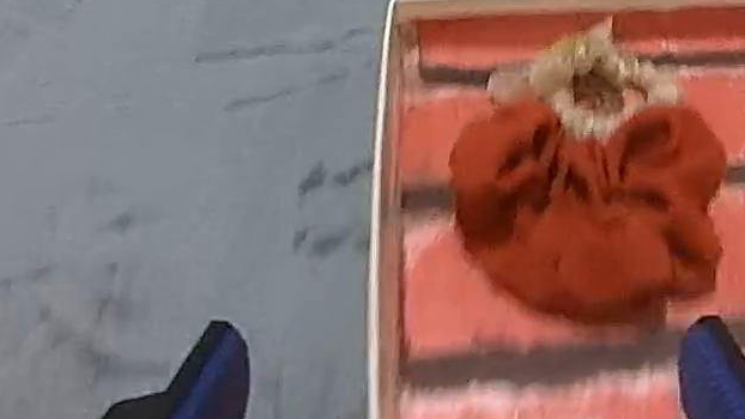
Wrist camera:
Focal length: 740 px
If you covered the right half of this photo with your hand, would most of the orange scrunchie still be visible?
No
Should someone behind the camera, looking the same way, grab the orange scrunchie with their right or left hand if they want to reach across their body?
Left
